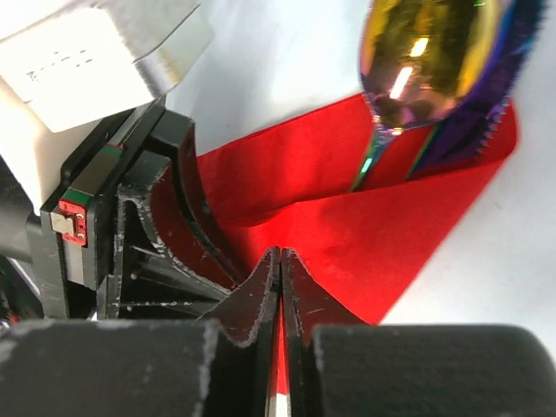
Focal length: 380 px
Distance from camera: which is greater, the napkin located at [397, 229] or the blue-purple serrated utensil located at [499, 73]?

napkin

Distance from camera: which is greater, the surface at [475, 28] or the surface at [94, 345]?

surface at [475, 28]

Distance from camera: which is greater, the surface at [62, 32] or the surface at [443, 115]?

surface at [443, 115]

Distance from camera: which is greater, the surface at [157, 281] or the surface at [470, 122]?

surface at [157, 281]

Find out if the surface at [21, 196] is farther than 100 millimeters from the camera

yes

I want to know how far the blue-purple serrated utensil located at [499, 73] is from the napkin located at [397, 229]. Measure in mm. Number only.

70

